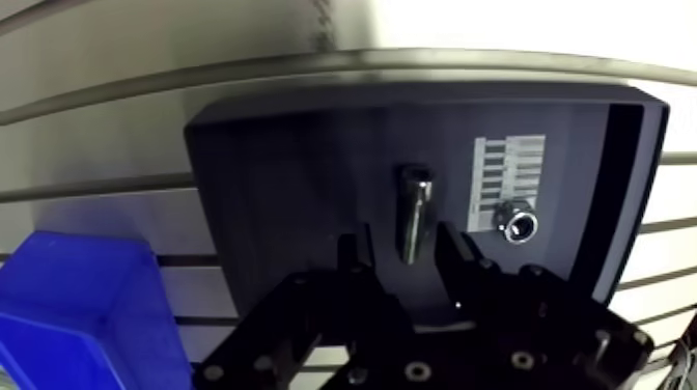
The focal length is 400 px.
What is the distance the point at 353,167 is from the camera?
6.86 inches

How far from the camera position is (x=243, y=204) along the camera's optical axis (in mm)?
179

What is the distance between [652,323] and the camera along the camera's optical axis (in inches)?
9.77

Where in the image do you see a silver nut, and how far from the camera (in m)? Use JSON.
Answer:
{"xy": [514, 222], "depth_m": 0.181}

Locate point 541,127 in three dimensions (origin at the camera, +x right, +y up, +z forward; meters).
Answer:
(0.095, 0.033, 0.161)

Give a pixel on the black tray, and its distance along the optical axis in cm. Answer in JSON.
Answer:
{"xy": [290, 176], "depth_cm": 17.7}

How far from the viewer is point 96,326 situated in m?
0.145

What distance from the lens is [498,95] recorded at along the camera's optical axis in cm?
13.4

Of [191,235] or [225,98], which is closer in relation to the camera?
[225,98]

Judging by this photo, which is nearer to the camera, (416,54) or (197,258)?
(416,54)

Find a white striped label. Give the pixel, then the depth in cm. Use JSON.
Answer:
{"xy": [508, 171], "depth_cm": 17.3}

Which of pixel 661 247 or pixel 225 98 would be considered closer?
pixel 225 98

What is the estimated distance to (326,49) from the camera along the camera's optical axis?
15.4 cm

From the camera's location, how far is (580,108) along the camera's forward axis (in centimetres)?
15.6

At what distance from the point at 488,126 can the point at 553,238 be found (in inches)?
3.13

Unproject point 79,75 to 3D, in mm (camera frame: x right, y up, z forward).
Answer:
(-122, 60, 156)

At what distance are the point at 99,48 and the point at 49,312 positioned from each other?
0.125 metres

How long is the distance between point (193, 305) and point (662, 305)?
35.8 centimetres

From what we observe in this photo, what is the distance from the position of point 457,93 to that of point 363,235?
0.228ft

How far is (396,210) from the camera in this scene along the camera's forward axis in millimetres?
184
